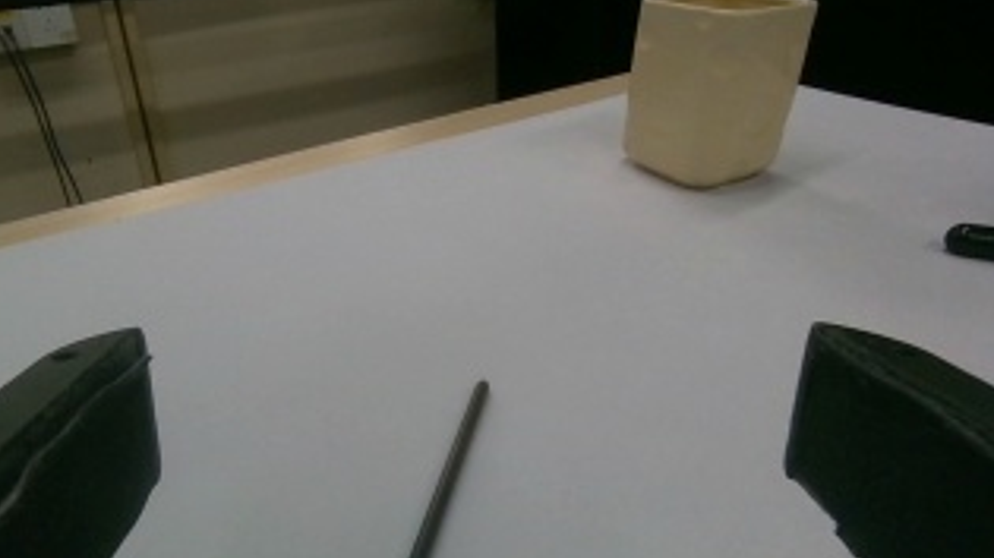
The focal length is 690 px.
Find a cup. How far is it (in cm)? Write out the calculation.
Position in the image: (717, 83)
Endpoints: (632, 75), (792, 98)
Apparent size = √((792 - 632)² + (98 - 75)²) = 162 px
Real size ≈ 9.7 cm
Distance from the camera = focal length · real size / apparent size = 690 · 9.7 / 162 = 41.3 cm
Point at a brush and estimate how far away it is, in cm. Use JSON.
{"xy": [440, 505], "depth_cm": 22.6}
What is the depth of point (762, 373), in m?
0.28
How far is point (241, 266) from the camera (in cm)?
37.5
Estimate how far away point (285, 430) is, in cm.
26.4
